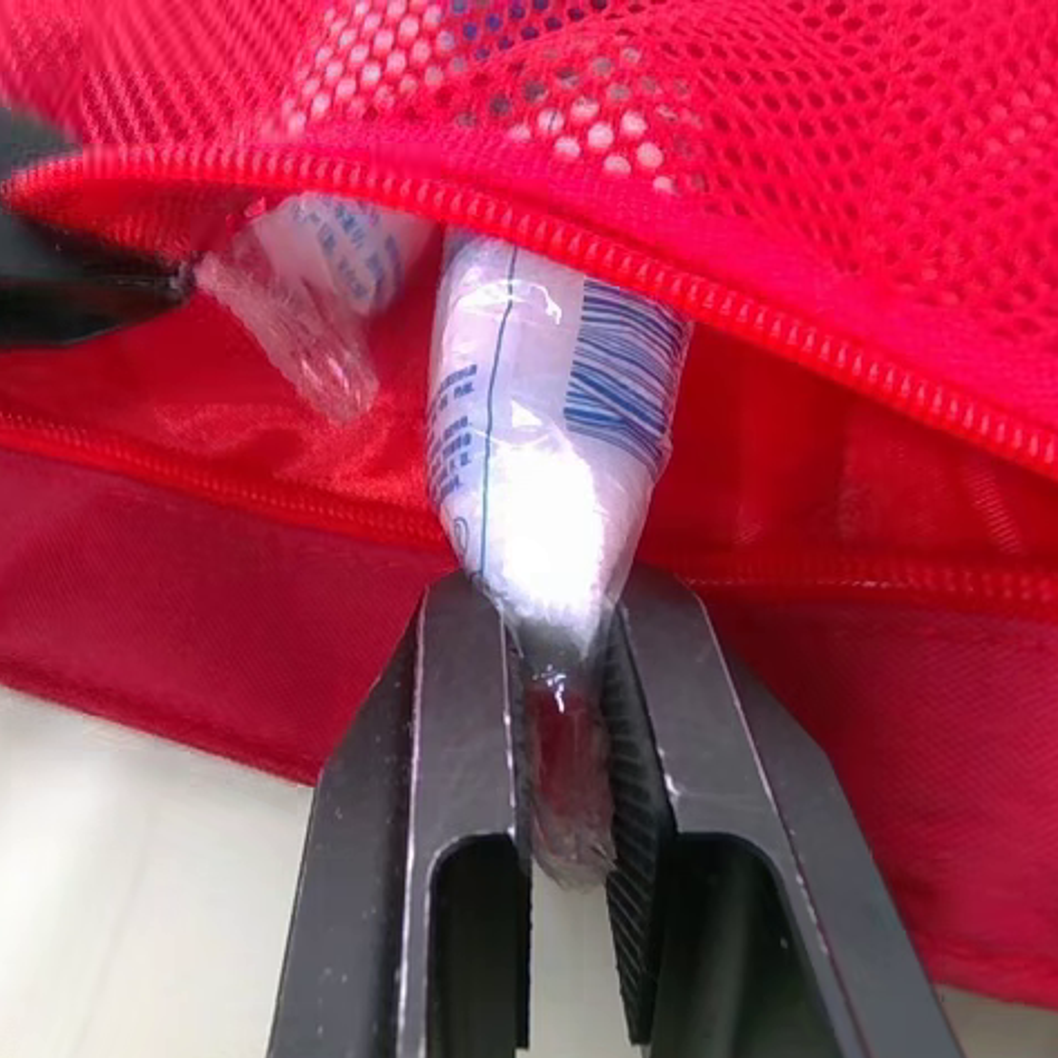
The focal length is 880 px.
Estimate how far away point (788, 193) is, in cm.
8.8
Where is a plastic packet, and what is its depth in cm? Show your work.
Position in the image: (314, 267)
Opposite edges: (204, 259), (368, 316)
Apparent size = √((368 - 204)² + (316 - 259)²) = 174 px
Real size ≈ 1.9 cm
Distance from the camera = focal length × real size / apparent size = 880 × 1.9 / 174 = 9.6 cm
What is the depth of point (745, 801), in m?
0.06
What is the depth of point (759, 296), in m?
0.07
